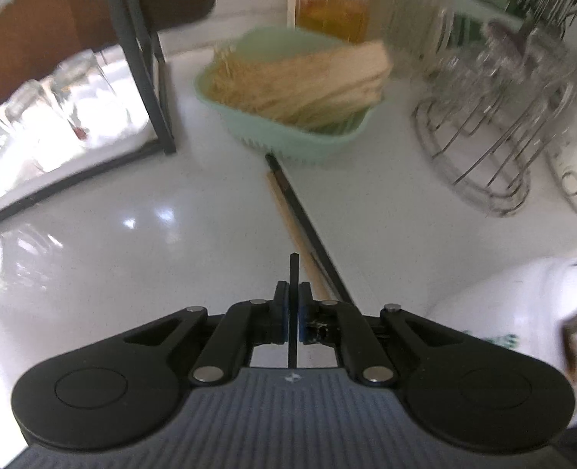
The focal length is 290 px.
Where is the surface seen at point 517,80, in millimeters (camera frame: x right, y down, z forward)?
(201, -132, 165)

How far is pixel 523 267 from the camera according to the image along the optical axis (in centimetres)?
22.3

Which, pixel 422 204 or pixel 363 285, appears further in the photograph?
pixel 422 204

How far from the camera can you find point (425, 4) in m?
0.21

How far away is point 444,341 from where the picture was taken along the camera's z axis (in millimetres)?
74

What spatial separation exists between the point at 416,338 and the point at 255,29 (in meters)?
0.28

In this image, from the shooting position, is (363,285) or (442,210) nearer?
(363,285)

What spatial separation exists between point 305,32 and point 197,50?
0.16 metres

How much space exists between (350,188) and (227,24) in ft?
0.87

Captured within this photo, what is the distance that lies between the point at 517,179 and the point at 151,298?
40.3 centimetres

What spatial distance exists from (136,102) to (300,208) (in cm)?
21.0

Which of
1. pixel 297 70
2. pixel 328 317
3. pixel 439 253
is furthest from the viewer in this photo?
pixel 439 253

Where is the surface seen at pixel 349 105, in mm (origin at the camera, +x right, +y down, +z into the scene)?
(45, -94, 193)

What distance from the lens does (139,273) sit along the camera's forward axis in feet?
0.66

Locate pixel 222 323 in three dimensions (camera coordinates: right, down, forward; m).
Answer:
(-0.021, 0.028, 0.087)

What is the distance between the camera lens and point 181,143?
247mm

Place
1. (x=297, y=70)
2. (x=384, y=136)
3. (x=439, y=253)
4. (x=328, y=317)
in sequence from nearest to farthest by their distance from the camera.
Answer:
(x=328, y=317), (x=297, y=70), (x=439, y=253), (x=384, y=136)

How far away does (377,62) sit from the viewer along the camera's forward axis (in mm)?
178

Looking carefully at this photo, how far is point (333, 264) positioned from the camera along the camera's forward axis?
0.696 ft

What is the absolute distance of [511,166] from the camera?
270mm

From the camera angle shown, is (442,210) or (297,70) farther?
(442,210)

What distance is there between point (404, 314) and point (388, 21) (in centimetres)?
33.1

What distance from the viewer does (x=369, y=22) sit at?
260mm
